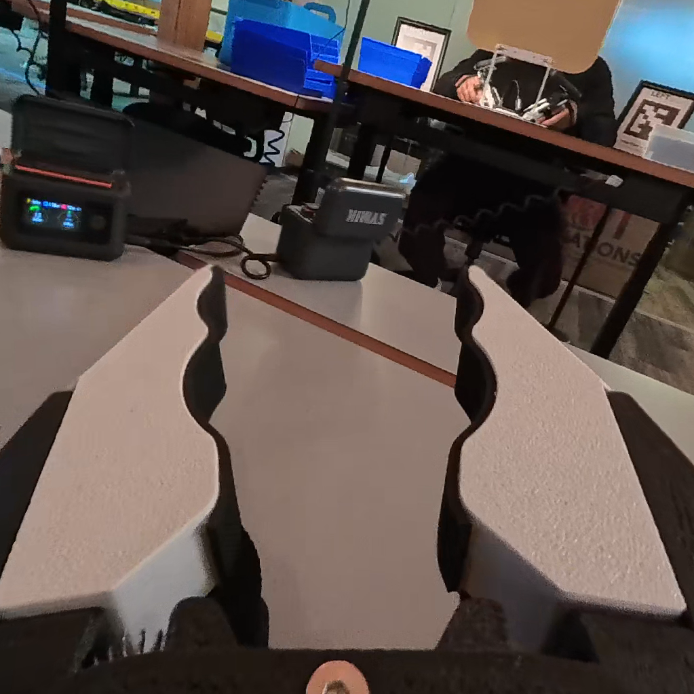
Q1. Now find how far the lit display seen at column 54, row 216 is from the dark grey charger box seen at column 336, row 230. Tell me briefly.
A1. It's about 0.6 feet.

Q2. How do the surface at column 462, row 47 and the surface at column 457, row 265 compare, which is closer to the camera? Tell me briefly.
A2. The surface at column 457, row 265 is nearer the lens.

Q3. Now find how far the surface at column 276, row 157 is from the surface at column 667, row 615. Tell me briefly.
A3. ~14.2 feet

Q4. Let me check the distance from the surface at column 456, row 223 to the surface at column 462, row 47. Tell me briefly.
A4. They're about 7.8 feet apart.

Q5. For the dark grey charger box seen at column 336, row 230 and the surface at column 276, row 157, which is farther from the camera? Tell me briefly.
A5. The surface at column 276, row 157, I'd say.

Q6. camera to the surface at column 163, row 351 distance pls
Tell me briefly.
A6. The surface at column 163, row 351 sits about 0.3 feet away.

